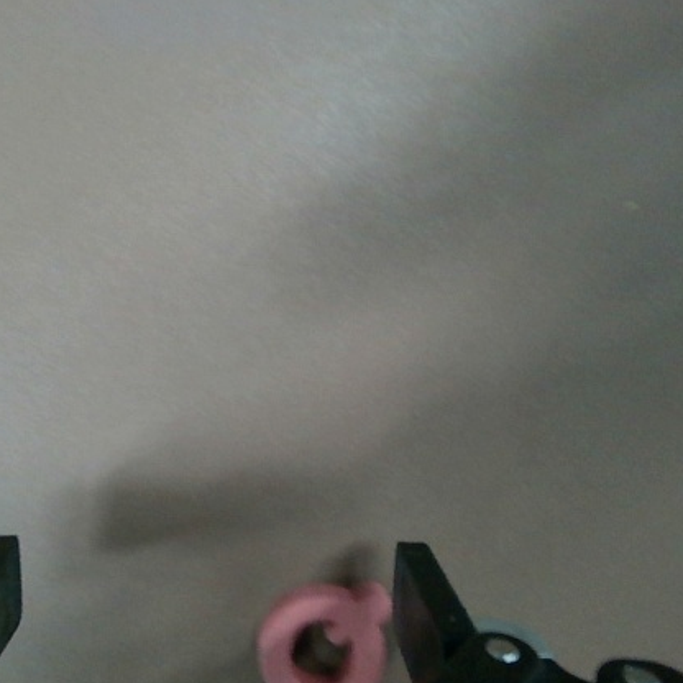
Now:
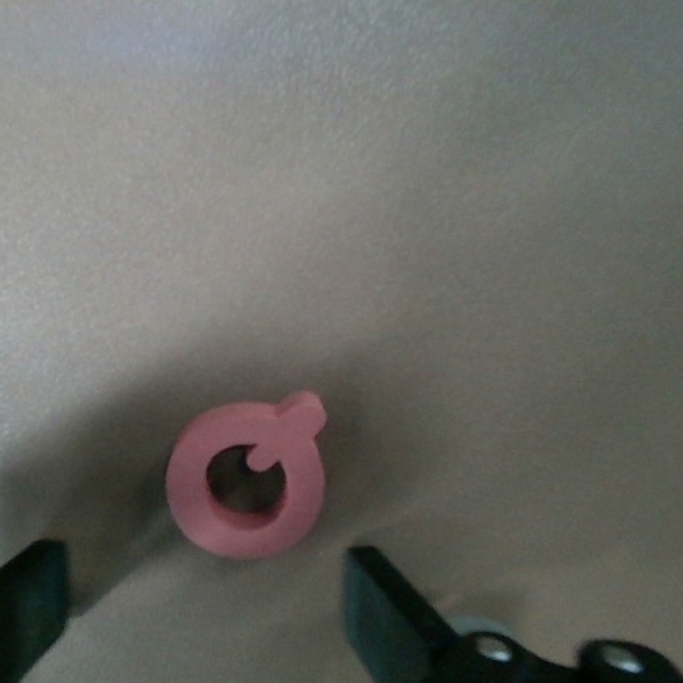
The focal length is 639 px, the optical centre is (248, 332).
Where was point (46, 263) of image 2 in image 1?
[192, 458]
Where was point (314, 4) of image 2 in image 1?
[415, 302]
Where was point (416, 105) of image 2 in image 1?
[479, 380]
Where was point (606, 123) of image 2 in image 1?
[612, 410]
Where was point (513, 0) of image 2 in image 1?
[552, 318]
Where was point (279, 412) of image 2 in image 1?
[356, 598]
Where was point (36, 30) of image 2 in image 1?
[216, 292]
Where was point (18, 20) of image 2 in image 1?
[204, 283]
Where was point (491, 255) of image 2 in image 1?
[524, 494]
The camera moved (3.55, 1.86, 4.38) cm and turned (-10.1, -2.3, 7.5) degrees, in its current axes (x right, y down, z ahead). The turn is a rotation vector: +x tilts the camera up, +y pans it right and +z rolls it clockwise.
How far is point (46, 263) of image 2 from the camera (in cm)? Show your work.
Match in image 1: (192, 458)
Lens distortion: small
Without the rotation = (192, 458) rotated by (10.1, 2.3, -7.5) degrees = (228, 348)
Shift in x = 228 − 46 = 182 px
Pixels from centre = 228 − 248 = -20 px
Depth = (focal length × move right − pixels from centre × move ahead) / shift = (639 × 3.55 − (-20) × 4.38) / 182 = (2268.45 − (-87.6)) / 182 = 2356.05 / 182 = 12.9 cm
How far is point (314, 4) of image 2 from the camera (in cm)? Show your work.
Match in image 1: (415, 302)
Lens distortion: small
Without the rotation = (415, 302) rotated by (10.1, 2.3, -7.5) degrees = (435, 162)
Shift in y = 162 − 4 = 158 px
Pixels from centre = 162 − 332 = -170 px
Depth = (focal length × move down − pixels from centre × move ahead) / shift = (639 × 1.86 − (-170) × 4.38) / 158 = (1188.54 − (-744.6)) / 158 = 1933.14 / 158 = 12.2 cm
